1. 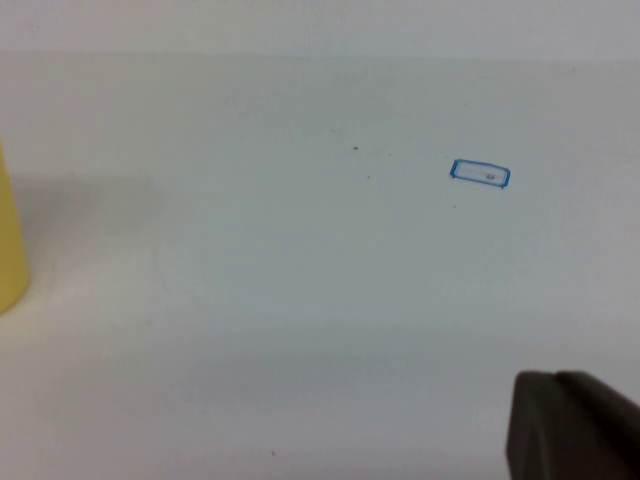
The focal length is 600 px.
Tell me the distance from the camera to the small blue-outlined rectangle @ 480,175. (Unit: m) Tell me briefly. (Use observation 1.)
Close to 0.394 metres.
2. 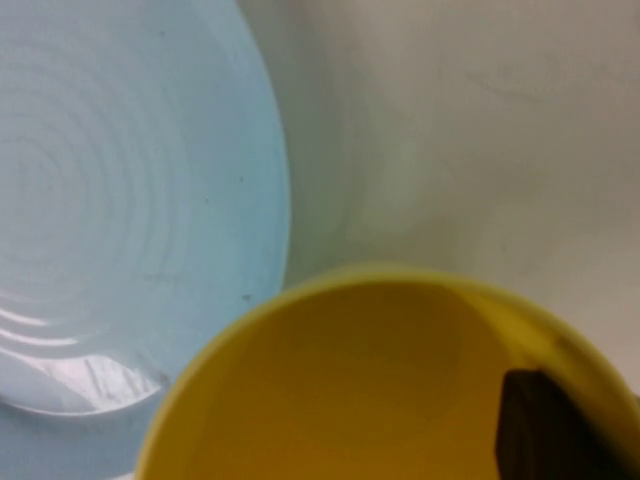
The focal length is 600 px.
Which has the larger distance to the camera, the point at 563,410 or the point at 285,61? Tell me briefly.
The point at 285,61, I'd say.
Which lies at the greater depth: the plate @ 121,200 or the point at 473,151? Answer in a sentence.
The plate @ 121,200 lies farther out.
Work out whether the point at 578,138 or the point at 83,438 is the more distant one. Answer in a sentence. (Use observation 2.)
My answer is the point at 83,438.
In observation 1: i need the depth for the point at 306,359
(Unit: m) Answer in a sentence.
That's 0.286 metres.
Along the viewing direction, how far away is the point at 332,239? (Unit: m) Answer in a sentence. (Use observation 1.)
It's 0.346 metres away.
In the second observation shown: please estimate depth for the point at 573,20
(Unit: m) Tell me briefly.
Close to 0.156 metres.
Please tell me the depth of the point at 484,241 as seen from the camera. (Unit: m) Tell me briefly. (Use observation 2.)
Around 0.174 metres.
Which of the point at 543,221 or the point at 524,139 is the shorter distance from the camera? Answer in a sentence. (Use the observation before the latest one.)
The point at 543,221 is closer.
